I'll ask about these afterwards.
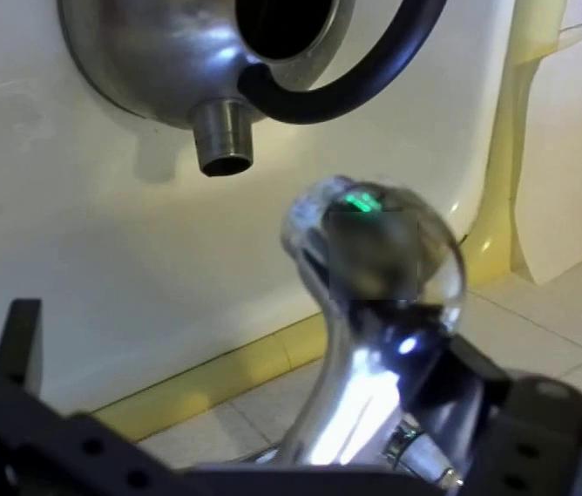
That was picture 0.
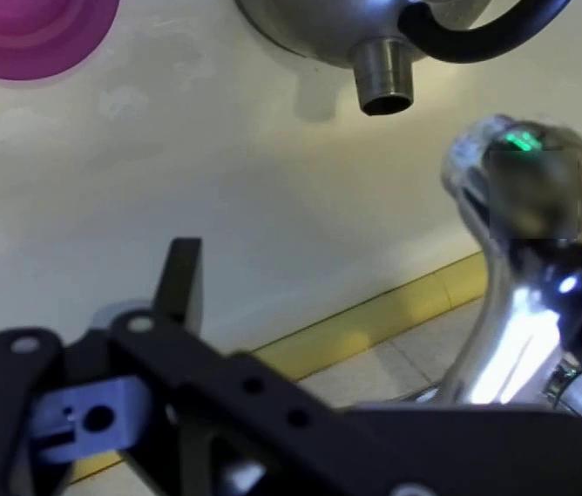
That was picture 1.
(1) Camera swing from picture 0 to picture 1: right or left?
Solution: left
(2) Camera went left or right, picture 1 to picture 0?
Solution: right
